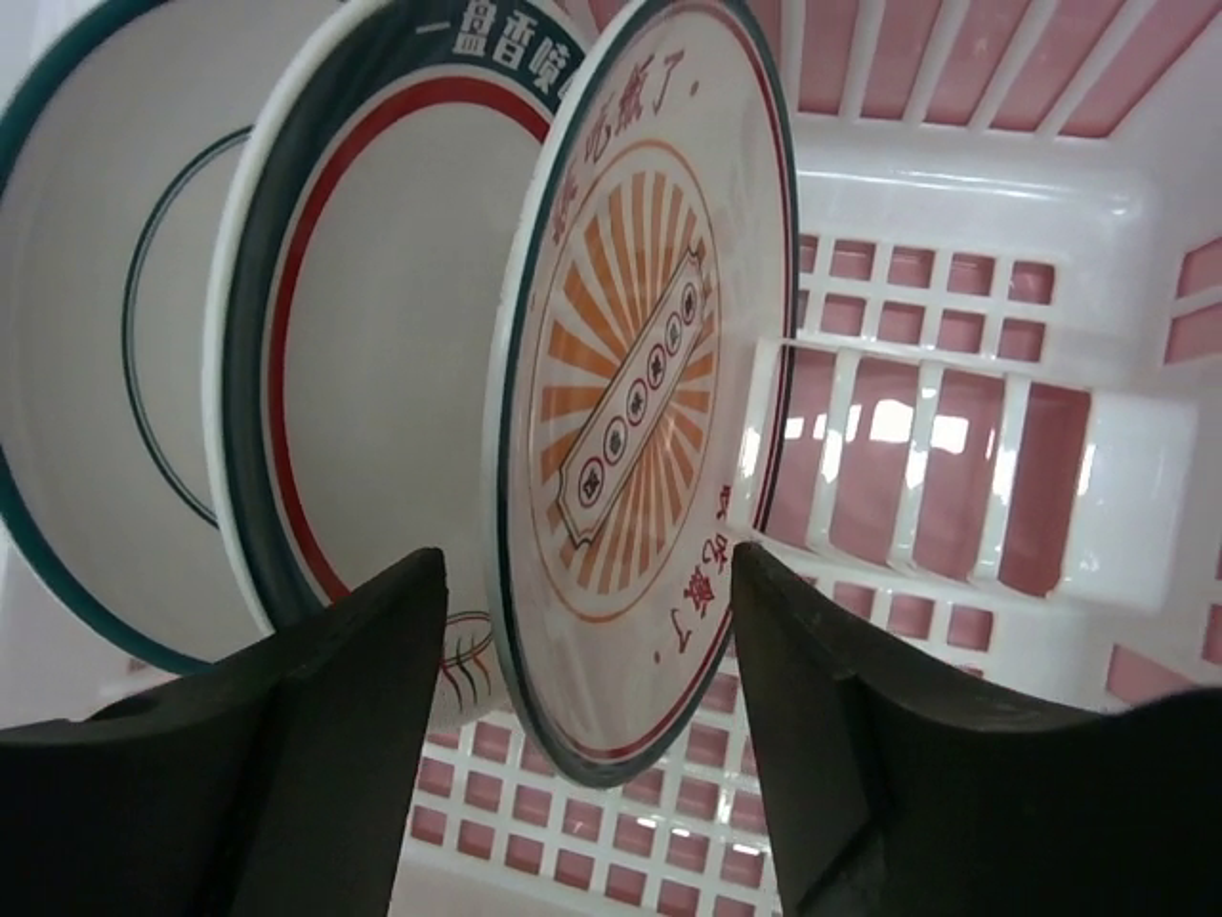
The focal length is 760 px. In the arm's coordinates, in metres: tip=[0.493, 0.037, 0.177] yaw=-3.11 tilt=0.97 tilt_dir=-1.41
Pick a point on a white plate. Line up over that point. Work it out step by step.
White plate: at (125, 128)
Going straight down, the gripper lands at: (588, 561)
Gap right in the picture ≈ -0.086 m
Gap up in the picture ≈ 0.087 m
Picture right, in the arm's axes = (cos(yaw), sin(yaw)) = (cos(-3.11), sin(-3.11)) = (-1.000, -0.032)
Picture up, in the arm's axes = (-sin(yaw), cos(yaw)) = (0.032, -1.000)
Move = gap right × picture right + gap up × picture up = -0.086 × (-1.000, -0.032) + 0.087 × (0.032, -1.000) = (0.089, -0.084) m
Target = tip + move = (0.493, 0.037) + (0.089, -0.084) = (0.582, -0.047) m
Distance to move = √(0.089² + (-0.084)²) = 0.122 m
Lined up before moving (within 0.02 m)? 0.122 ≥ 0.02, so no
